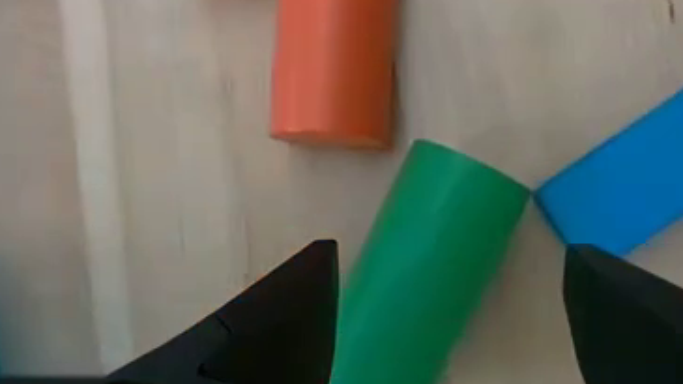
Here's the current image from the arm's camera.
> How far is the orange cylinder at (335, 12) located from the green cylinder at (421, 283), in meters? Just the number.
0.064
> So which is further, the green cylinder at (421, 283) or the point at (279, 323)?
green cylinder at (421, 283)
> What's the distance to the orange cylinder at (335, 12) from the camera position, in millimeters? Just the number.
137
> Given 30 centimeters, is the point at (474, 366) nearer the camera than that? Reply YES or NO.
YES
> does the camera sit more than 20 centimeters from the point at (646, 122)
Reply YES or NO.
NO
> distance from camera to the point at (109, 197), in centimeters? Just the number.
17.5
